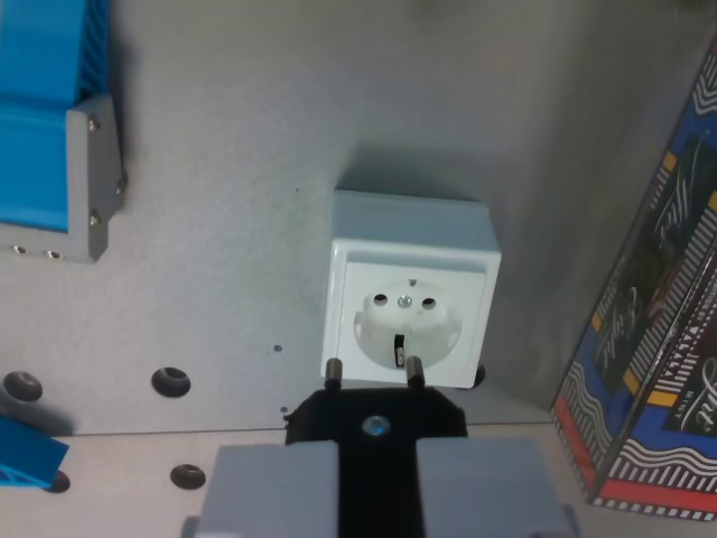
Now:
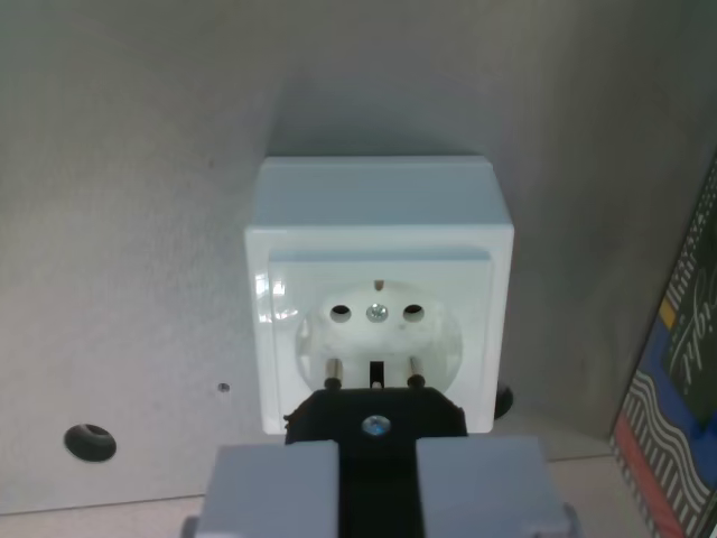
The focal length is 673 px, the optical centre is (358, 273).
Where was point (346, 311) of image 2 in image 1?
[384, 298]
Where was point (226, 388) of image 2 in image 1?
[279, 349]
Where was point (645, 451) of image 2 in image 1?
[574, 415]
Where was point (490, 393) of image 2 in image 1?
[473, 365]
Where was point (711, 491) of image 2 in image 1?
[614, 438]
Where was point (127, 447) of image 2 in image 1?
[198, 388]
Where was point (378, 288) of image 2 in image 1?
[411, 284]
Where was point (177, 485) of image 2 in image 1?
[230, 421]
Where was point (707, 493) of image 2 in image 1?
[611, 440]
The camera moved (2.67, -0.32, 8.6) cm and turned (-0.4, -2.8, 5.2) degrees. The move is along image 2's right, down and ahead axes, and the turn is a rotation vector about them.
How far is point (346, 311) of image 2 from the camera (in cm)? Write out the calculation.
Match in image 1: (384, 298)
Lens distortion: small
With the camera's turn undone = (384, 298) rotated by (0.4, 2.8, -5.2) degrees = (419, 289)
Shift in x = 419 - 346 = 73 px
Pixels from centre = 419 - 358 = 61 px
Depth = (focal length × move right - pixels from centre × move ahead) / shift = (673 × 2.67 - 61 × 8.6) / 73 = (1796.91 - 524.6) / 73 = 1272.31 / 73 = 17.4 cm
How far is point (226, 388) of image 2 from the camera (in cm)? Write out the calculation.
Match in image 1: (279, 349)
Lens distortion: small
With the camera's turn undone = (279, 349) rotated by (0.4, 2.8, -5.2) degrees = (319, 349)
Shift in x = 319 - 226 = 93 px
Pixels from centre = 319 - 358 = -39 px
Depth = (focal length × move right - pixels from centre × move ahead) / shift = (673 × 2.67 - (-39) × 8.6) / 93 = (1796.91 - (-335.4)) / 93 = 2132.31 / 93 = 22.9 cm
